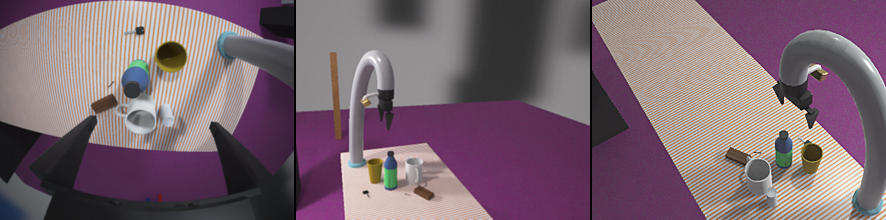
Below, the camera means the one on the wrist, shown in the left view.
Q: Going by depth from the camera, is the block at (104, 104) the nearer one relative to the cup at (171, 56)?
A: no
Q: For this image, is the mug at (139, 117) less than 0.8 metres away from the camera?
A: yes
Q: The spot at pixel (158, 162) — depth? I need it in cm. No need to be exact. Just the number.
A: 190
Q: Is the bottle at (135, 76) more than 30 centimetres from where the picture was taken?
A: no
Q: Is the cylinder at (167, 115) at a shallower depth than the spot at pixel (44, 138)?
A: yes
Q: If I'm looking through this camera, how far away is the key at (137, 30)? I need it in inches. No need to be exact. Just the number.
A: 13
